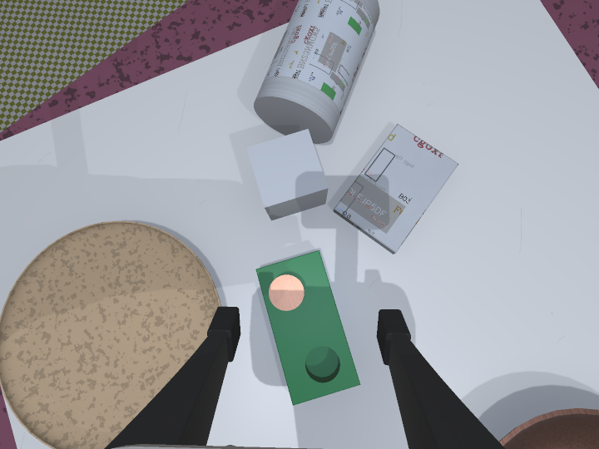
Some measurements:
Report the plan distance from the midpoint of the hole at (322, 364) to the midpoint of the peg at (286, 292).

5.1 cm

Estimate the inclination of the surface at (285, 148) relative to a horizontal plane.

0 deg

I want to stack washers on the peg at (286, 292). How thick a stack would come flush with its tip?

1.3 cm

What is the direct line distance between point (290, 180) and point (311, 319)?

9.3 cm

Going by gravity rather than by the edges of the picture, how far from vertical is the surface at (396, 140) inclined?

90 deg

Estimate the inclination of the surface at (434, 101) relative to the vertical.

90 deg

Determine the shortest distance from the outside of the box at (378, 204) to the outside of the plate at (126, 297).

9.9 cm

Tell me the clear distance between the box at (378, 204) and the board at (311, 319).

3.1 cm

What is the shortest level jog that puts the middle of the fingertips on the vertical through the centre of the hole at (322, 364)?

3.4 cm

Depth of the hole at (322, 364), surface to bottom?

1.6 cm

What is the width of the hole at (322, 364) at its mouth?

2.3 cm

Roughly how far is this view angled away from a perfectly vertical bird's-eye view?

11 deg

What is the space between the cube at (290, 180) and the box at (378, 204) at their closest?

0.8 cm

